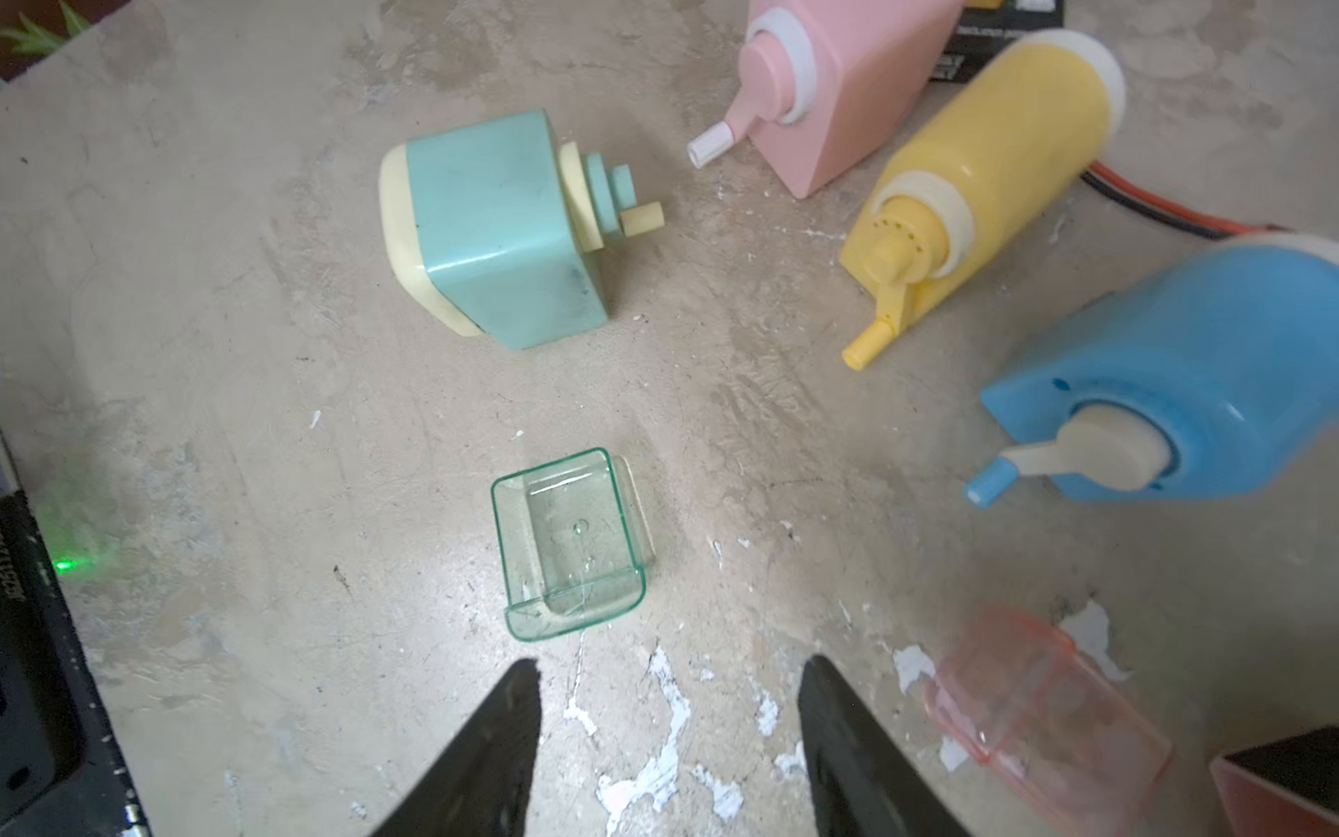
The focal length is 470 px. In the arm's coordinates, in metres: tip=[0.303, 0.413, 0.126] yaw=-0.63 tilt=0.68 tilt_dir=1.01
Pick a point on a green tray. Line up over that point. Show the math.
Green tray: pixel (567, 545)
Spot straight below the gripper: (681, 600)
Error right in the image ≈ -0.052 m
Error up in the image ≈ 0.022 m
Image right, in the arm's axes = (cos(yaw), sin(yaw)) = (cos(-0.63), sin(-0.63)) = (0.808, -0.589)
Image up, in the arm's axes = (-sin(yaw), cos(yaw)) = (0.589, 0.808)
Move = error right × image right + error up × image up = -0.052 × (0.808, -0.589) + 0.022 × (0.589, 0.808) = (-0.029, 0.048) m
Target = tip + move = (0.303, 0.413) + (-0.029, 0.048) = (0.274, 0.461) m
Length of the move = √((-0.029)² + 0.048²) = 0.056 m
Lined up to begin with (within 0.02 m)? 0.056 ≥ 0.02, so no
